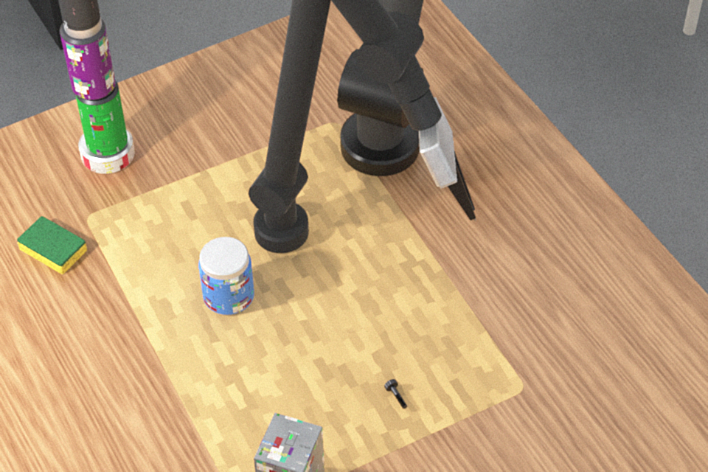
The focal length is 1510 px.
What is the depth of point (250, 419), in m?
2.10
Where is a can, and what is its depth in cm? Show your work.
Pixel: (103, 123)
Edges: (82, 124), (123, 115)
Span in the image = sqrt((123 - 82)**2 + (124 - 115)**2) = 42 px
Actual span ~ 6.4 cm
Distance from the camera = focal length * actual span / span in the image = 1510 * 6.4 / 42 = 230.1 cm
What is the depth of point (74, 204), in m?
2.35
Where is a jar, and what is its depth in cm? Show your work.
Pixel: (226, 276)
Edges: (222, 238), (230, 313)
Span in the image = sqrt((230 - 222)**2 + (313 - 238)**2) = 75 px
Actual span ~ 11.3 cm
Distance from the camera = focal length * actual span / span in the image = 1510 * 11.3 / 75 = 227.5 cm
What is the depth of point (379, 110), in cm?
227.7
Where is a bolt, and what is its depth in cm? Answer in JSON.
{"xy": [392, 388], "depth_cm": 211.3}
